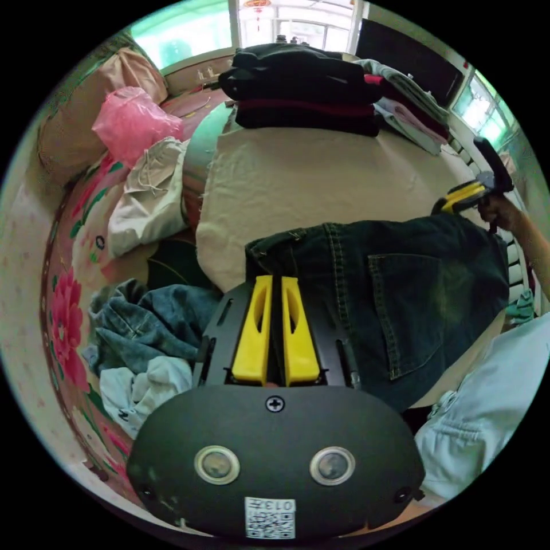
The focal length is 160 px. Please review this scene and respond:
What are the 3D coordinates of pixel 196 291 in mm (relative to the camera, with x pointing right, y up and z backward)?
(-134, -20, -246)

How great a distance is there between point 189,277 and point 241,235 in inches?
7.13

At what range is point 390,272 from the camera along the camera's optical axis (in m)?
0.207

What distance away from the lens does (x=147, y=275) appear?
344 millimetres

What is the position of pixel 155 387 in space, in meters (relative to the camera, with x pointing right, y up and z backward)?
(-0.188, -0.167, -0.170)

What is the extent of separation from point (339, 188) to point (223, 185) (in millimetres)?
226

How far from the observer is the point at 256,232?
24.8 cm

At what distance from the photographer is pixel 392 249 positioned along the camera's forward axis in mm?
212

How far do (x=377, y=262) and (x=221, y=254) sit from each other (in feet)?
0.775

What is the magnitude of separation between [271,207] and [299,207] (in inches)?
1.94

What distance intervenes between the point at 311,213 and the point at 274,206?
0.065 meters

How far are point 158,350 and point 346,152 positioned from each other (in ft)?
1.905

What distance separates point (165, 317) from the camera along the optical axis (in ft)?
0.744

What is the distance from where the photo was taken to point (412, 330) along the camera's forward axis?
7.51 inches

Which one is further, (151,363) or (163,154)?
(163,154)

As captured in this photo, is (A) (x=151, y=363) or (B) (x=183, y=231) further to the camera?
(B) (x=183, y=231)

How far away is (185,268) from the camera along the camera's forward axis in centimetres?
34.0

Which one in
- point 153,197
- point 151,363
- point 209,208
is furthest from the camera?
point 153,197

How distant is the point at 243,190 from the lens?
26.6cm

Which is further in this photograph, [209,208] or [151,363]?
[209,208]

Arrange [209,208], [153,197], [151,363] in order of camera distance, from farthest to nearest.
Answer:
[153,197], [209,208], [151,363]

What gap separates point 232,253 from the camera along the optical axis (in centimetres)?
24.0

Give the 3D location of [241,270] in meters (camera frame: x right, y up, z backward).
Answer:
(-0.053, 0.014, -0.234)
